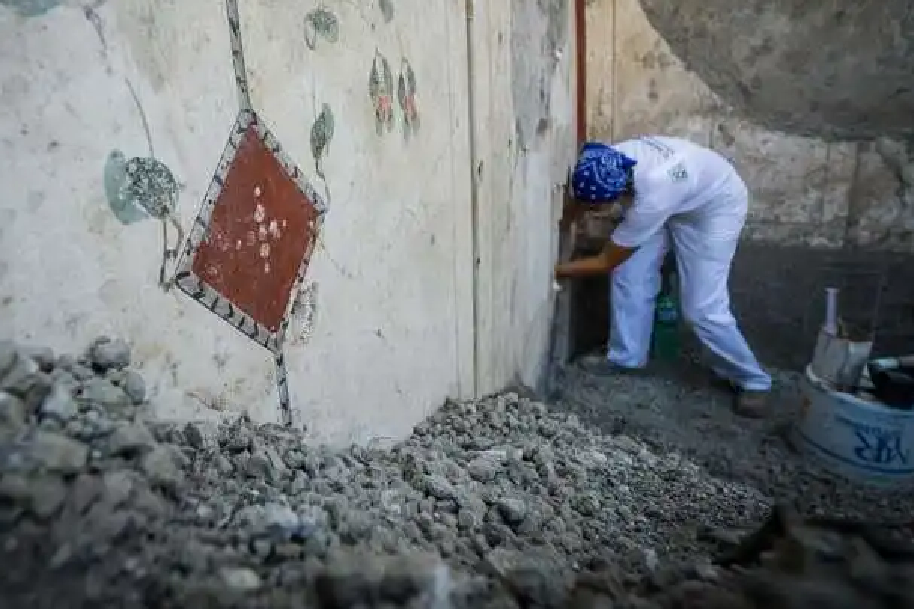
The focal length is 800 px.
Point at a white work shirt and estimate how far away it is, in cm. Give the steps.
Location: (675, 186)
Opposite edges: (613, 232), (732, 169)
Size in the image = sqrt((732 - 613)^2 + (232 - 169)^2) = 135 px
Real size: about 47.5 cm
Distance from the camera = focal length * real size / size in the image = 800 * 47.5 / 135 = 281.5 cm
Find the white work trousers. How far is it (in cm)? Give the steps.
Location: (694, 293)
Opposite edges: (690, 217), (714, 371)
Size in the image = sqrt((714 - 690)^2 + (371 - 217)^2) = 156 px
Real size: about 57.7 cm
Distance from the camera = focal length * real size / size in the image = 800 * 57.7 / 156 = 295.9 cm
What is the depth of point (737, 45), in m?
3.124
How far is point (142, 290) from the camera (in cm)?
121.1
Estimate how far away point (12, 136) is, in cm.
108.6
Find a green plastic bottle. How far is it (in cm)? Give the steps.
Location: (666, 324)
Opposite edges: (664, 361), (669, 278)
Size in the image = sqrt((669 - 664)^2 + (361 - 278)^2) = 83 px
Real size: about 34.2 cm
Distance from the camera = focal length * real size / size in the image = 800 * 34.2 / 83 = 329.6 cm
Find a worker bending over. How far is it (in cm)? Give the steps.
Location: (642, 241)
Opposite edges: (630, 142), (741, 413)
Size in the image = sqrt((741 - 630)^2 + (413 - 142)^2) = 293 px
Real size: about 107.3 cm
Distance from the camera = focal length * real size / size in the image = 800 * 107.3 / 293 = 293.0 cm
